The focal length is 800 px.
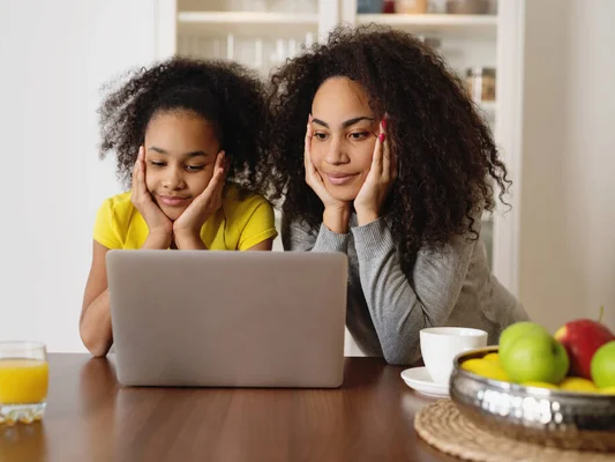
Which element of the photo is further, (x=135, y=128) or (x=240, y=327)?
(x=135, y=128)

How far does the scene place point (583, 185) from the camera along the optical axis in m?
2.99

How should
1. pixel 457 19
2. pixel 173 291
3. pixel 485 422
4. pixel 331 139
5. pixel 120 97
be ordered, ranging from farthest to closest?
pixel 457 19, pixel 120 97, pixel 331 139, pixel 173 291, pixel 485 422

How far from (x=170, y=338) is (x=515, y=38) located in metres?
1.94

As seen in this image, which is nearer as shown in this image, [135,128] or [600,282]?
[135,128]

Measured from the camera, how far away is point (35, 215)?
306cm

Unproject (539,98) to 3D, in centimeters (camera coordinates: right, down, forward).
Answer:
(86, -49, 297)

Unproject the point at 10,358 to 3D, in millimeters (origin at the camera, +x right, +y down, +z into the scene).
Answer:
(-353, 152, 956)

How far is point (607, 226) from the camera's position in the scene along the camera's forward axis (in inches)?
118

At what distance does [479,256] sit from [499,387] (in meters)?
1.00

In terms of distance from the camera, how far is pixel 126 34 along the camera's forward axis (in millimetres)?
3024

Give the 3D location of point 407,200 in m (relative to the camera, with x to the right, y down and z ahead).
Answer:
(0.19, -0.06, 1.55)

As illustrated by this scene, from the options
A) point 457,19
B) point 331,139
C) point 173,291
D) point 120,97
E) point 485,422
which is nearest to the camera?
point 485,422

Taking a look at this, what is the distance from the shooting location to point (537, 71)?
9.72ft

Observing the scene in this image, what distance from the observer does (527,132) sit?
2.98 meters

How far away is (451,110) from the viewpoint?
1.61m

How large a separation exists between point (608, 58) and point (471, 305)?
1677 mm

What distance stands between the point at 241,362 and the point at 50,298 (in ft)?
7.14

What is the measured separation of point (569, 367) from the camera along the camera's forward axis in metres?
0.87

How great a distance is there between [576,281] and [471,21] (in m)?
1.06

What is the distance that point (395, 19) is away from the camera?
2.67 metres

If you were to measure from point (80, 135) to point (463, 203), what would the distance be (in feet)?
6.28
